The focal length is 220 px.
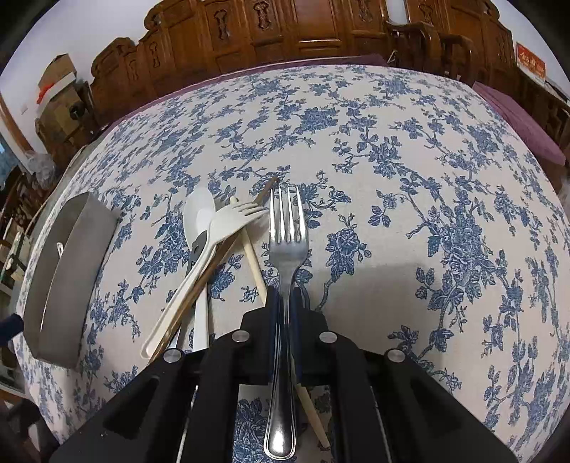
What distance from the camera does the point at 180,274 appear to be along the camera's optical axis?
158 millimetres

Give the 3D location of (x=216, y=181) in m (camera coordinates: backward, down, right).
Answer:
(-0.202, -0.057, -0.065)

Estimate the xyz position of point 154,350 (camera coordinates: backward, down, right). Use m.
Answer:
(-0.127, 0.082, -0.096)

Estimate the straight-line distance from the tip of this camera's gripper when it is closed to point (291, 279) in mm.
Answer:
14

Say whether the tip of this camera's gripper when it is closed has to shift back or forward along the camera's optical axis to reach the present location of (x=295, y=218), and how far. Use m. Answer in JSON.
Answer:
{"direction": "forward", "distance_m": 0.030}

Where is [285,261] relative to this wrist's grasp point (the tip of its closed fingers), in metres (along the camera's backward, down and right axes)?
(-0.011, -0.023, 0.000)

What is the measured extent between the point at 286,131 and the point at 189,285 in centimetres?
19.1

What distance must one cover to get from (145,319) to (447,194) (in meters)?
0.270

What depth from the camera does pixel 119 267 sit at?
177 mm

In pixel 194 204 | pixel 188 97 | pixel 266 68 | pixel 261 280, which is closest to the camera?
pixel 261 280

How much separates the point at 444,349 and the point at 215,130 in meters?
0.341

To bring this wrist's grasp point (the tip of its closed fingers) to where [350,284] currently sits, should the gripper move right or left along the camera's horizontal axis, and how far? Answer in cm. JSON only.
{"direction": "right", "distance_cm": 4.0}

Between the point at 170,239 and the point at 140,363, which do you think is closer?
the point at 140,363

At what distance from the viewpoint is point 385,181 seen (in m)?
0.165

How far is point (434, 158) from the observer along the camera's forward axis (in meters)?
0.169

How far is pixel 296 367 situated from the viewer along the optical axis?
0.070 metres

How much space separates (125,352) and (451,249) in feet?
0.874

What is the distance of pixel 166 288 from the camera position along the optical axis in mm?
154

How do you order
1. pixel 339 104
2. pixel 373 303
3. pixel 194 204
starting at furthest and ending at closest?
pixel 339 104 > pixel 194 204 > pixel 373 303

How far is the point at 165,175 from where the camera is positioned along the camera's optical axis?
9.32 inches

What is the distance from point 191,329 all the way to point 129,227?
0.499ft

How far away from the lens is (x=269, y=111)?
26.6 cm

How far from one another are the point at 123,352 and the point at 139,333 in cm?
2.8

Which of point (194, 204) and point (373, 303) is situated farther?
point (194, 204)

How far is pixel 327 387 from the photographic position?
0.329ft

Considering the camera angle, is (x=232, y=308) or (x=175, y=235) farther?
(x=175, y=235)

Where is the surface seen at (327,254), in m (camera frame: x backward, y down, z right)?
(-0.143, 0.009, 0.029)
